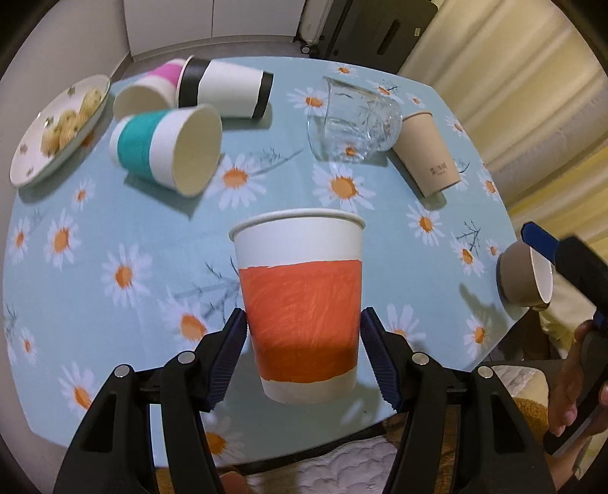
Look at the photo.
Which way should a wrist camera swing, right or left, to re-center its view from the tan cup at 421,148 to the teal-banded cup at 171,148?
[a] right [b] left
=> [b] left
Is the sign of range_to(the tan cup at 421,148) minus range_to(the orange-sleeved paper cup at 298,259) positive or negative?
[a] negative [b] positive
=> [b] positive
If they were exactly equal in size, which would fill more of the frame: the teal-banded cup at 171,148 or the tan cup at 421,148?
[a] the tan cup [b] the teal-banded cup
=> [b] the teal-banded cup
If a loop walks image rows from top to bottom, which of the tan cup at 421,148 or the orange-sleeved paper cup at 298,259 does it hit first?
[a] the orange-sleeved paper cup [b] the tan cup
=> [b] the tan cup
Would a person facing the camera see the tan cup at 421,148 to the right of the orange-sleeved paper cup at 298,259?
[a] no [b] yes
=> [a] no
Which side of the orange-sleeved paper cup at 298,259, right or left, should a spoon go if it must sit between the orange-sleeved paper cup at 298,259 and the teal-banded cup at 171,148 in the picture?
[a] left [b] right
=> [a] left
